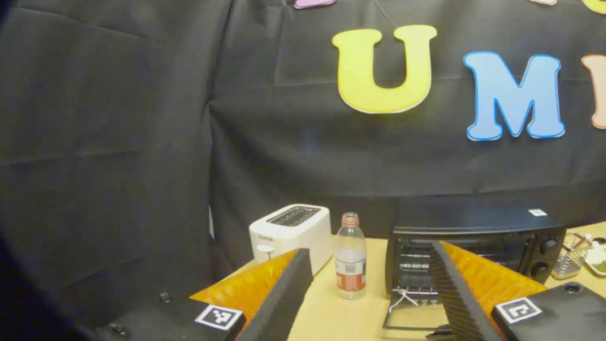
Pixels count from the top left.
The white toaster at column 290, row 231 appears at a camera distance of 55.8 centimetres.
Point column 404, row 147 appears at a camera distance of 75.8 centimetres.
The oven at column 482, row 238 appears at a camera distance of 37.3 centimetres.
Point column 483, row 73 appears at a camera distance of 61.1 centimetres.
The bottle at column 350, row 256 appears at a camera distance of 49.1 centimetres.
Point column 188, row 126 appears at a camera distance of 85.9 centimetres.
